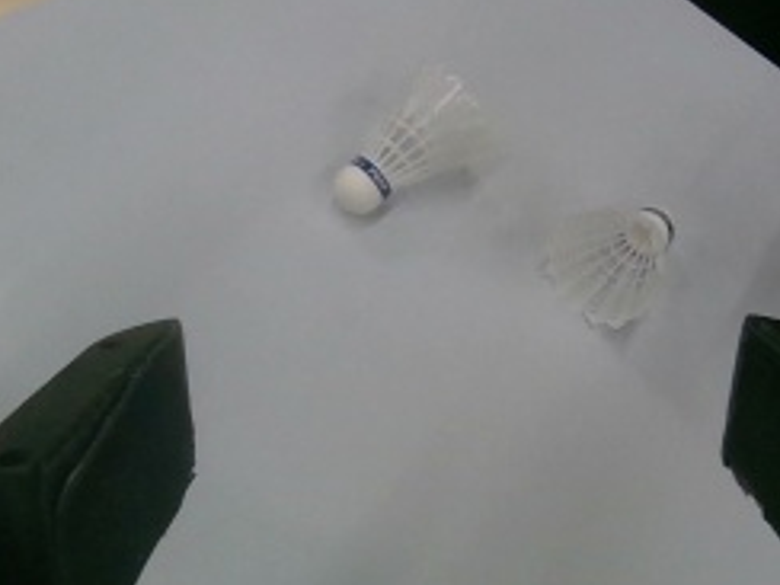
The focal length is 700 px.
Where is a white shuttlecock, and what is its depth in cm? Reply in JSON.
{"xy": [429, 139], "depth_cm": 34.3}
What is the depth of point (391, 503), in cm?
30.3
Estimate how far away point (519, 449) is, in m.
0.328
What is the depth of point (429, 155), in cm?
34.6
